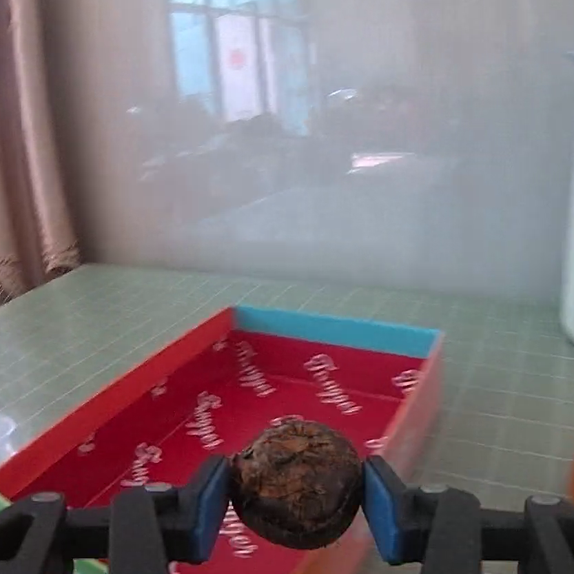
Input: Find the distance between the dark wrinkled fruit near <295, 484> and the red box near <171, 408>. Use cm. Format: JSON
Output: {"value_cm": 25.2}
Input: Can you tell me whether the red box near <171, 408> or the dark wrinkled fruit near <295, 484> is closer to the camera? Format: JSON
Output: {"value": "dark wrinkled fruit"}
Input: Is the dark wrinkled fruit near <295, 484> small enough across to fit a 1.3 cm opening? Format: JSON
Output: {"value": false}
